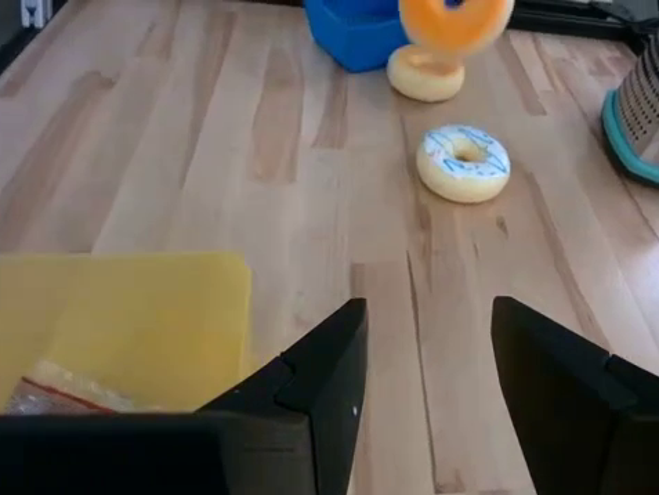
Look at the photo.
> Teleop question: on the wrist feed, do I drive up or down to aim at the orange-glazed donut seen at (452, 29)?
up
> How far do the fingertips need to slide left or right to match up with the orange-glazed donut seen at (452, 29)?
2.8cm to the right
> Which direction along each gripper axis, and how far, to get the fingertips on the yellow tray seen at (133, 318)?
16.9cm to the left, 8.0cm down, 14.0cm forward
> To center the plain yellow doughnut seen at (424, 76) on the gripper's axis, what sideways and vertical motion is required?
1.8cm to the right, 5.5cm up
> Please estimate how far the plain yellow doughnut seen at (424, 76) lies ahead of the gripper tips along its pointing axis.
approximately 39.7cm
